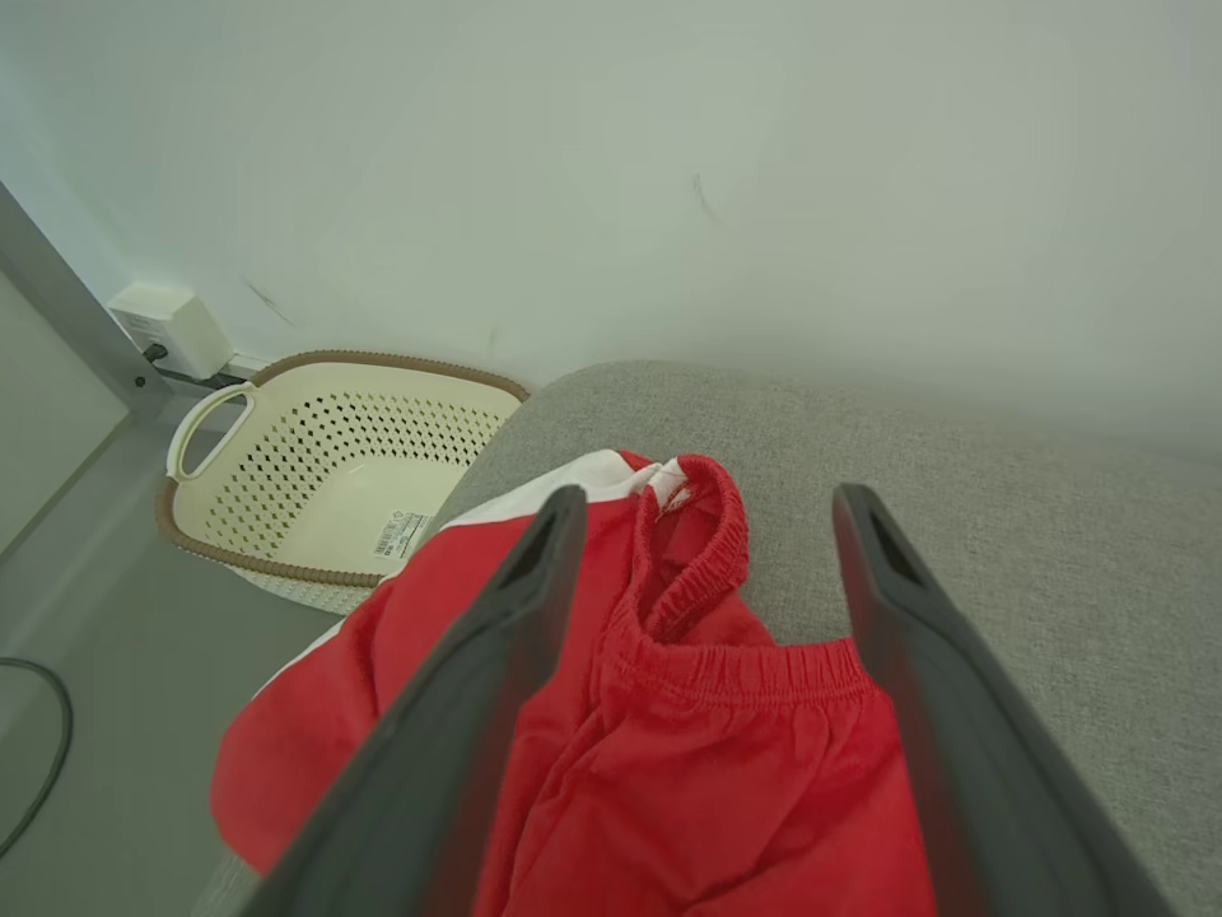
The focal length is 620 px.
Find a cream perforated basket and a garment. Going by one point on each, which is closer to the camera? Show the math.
Cream perforated basket: pixel (308, 501), depth: about 62.8 cm
Garment: pixel (704, 797), depth: about 17.3 cm
Comparison: 17.3 < 62.8
Closer: garment
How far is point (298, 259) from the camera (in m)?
0.53
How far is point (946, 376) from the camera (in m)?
0.44
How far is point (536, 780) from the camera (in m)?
0.17
